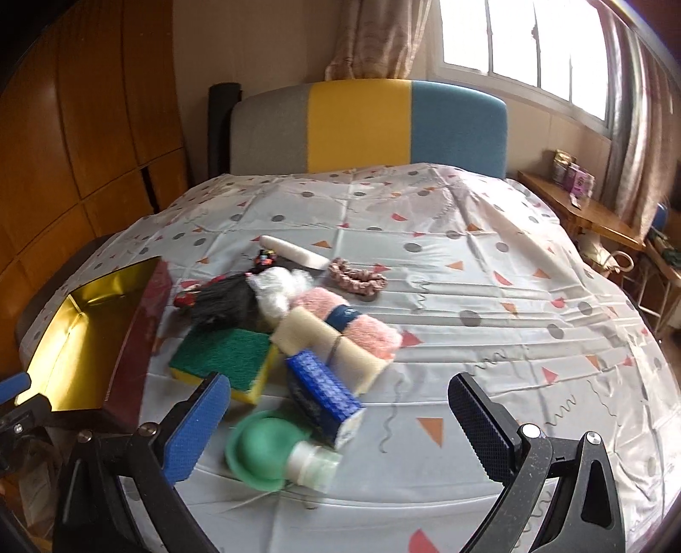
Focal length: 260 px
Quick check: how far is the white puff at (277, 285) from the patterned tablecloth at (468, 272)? 28 cm
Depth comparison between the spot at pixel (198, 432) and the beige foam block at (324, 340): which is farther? the beige foam block at (324, 340)
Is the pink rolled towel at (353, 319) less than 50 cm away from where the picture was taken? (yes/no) yes
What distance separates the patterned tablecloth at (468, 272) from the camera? 37 cm
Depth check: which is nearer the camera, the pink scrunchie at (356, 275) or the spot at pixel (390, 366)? the spot at pixel (390, 366)
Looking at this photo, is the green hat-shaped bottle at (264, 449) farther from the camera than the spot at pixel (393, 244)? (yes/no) no
